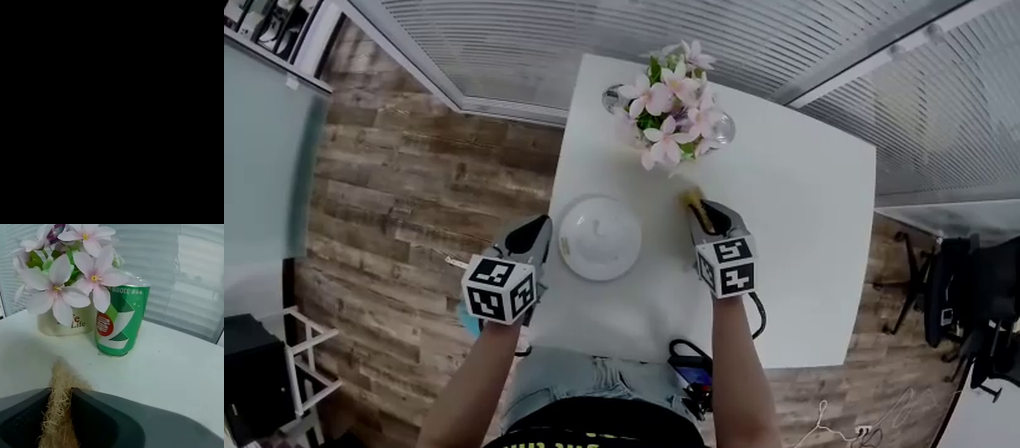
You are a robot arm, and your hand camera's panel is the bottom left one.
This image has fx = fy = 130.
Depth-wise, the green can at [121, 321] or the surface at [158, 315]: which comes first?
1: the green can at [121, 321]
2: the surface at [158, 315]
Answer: 1
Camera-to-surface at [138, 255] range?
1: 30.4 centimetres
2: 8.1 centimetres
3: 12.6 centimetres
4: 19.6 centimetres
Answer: 1
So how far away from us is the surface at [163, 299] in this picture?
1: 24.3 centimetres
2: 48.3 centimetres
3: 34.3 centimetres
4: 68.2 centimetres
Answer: 3
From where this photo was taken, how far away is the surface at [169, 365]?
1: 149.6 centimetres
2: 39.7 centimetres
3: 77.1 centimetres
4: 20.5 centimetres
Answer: 4
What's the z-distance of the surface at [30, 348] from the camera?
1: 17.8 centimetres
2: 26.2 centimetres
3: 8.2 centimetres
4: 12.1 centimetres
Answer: 1
